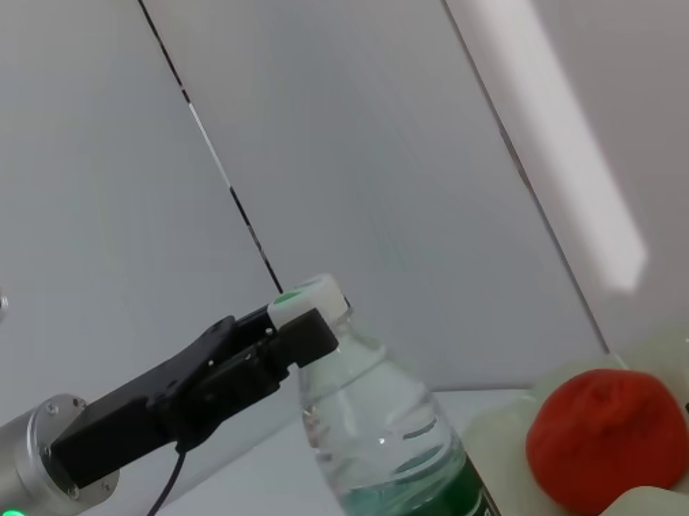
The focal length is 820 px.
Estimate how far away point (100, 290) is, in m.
0.92
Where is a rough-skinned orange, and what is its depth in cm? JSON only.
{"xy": [606, 439], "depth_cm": 44.1}
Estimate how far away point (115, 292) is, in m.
0.93
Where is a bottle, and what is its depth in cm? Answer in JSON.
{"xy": [396, 470], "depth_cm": 34.1}
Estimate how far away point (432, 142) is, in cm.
70.8
